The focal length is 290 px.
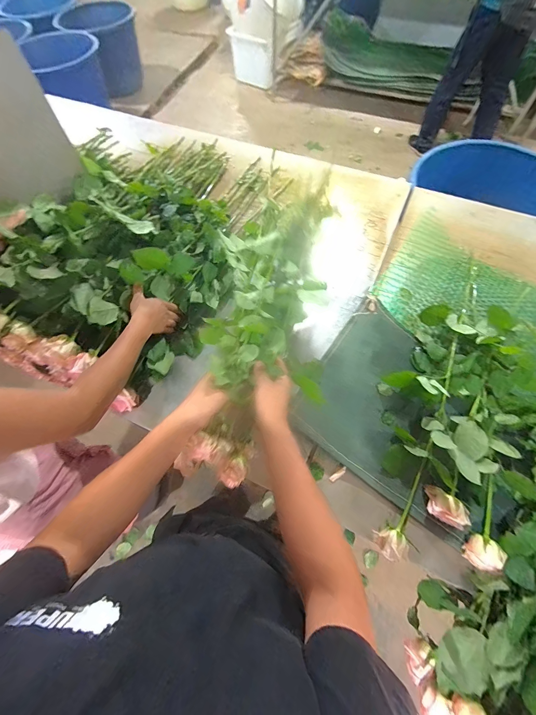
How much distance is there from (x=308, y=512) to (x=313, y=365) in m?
0.286

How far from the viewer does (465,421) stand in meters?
0.560

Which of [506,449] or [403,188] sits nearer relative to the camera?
[506,449]

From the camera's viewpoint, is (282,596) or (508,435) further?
(508,435)

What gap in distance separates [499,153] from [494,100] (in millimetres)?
1133

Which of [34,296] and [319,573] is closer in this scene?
[319,573]

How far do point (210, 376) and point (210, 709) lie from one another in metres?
0.360

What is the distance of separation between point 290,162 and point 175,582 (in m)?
1.113

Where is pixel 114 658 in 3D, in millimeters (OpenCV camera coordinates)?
(-107, 209, 203)

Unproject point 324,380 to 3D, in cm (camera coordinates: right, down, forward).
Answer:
(11.4, 4.6, 59.0)

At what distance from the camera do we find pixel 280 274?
532mm

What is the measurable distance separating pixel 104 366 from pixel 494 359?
75.3 cm

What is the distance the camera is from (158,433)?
0.434 m

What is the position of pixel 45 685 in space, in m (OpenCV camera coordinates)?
(-0.138, 0.203, 0.180)

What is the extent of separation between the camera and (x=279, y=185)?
92.3 cm

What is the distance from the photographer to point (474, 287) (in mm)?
709

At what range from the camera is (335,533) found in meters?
0.355

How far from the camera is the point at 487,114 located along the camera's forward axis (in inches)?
77.47

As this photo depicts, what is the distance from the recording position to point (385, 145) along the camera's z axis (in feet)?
7.277

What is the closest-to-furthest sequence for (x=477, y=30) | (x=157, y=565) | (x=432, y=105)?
(x=157, y=565) → (x=477, y=30) → (x=432, y=105)

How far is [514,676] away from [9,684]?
0.578 m

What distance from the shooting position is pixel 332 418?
57.9cm

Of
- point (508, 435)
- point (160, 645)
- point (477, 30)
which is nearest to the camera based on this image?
point (160, 645)
